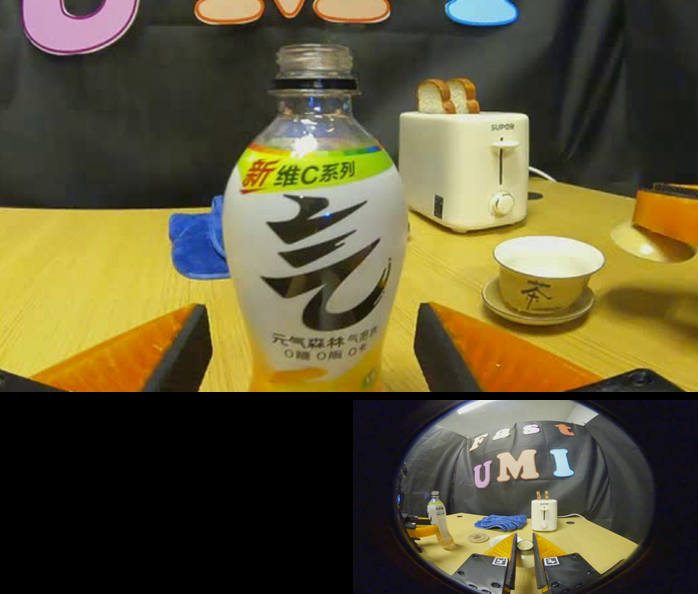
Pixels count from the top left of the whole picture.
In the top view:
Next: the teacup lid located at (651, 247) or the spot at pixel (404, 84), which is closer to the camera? the teacup lid located at (651, 247)
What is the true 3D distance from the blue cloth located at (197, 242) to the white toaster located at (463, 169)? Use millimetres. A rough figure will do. around 377 mm
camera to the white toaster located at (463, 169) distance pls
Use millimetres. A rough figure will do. around 578 mm
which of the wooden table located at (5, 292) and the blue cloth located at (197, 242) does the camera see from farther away the blue cloth
